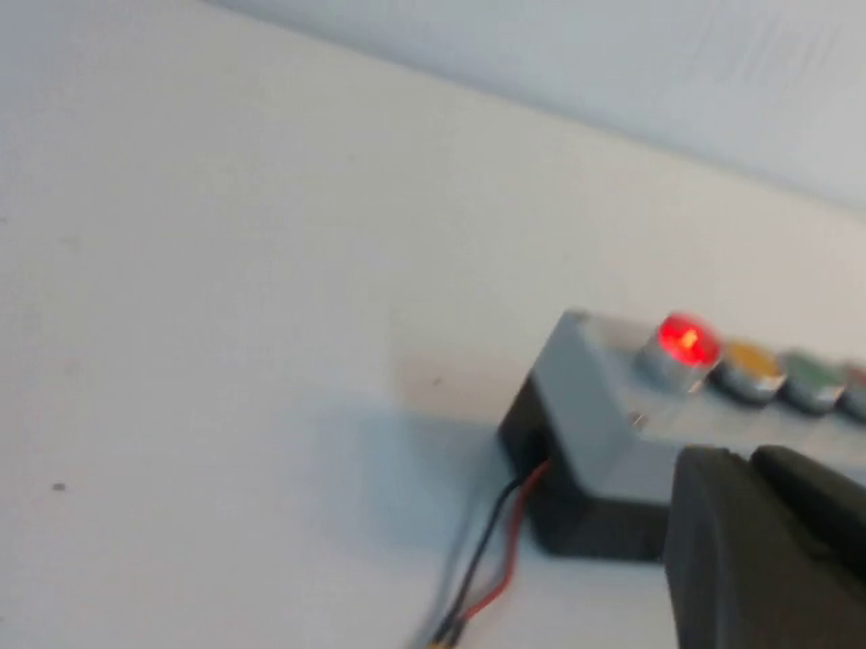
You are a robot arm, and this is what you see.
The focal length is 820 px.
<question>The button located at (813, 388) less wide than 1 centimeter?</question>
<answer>no</answer>
